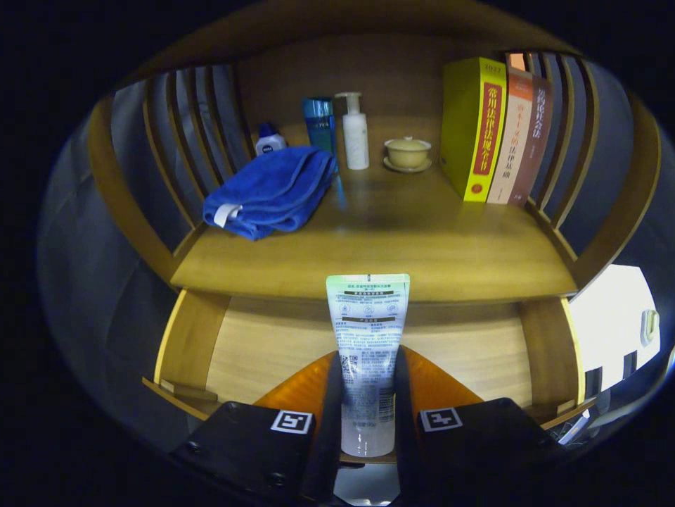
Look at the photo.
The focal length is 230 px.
Work out how far the wooden countertop @ <377, 246> is from the blue bottle @ <320, 125>. Answer in millimetres. Tell me briefly.
=> 276 mm
farther from camera: the white Nivea bottle @ <270, 139> or the folded blue towel @ <272, 190>? Answer in a sentence.
=> The more distant is the white Nivea bottle.
How far into the scene is the blue bottle @ <320, 125>, counting from the camera? Answer in millimetres. Answer in a sentence.
=> The camera is 346 mm from the blue bottle @ <320, 125>.
